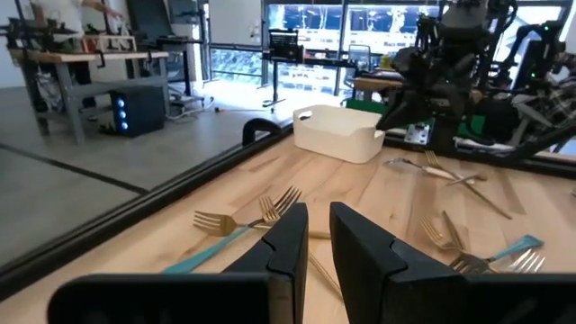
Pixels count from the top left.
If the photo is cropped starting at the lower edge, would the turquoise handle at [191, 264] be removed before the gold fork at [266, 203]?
yes
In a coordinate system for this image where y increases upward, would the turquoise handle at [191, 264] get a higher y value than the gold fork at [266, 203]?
no
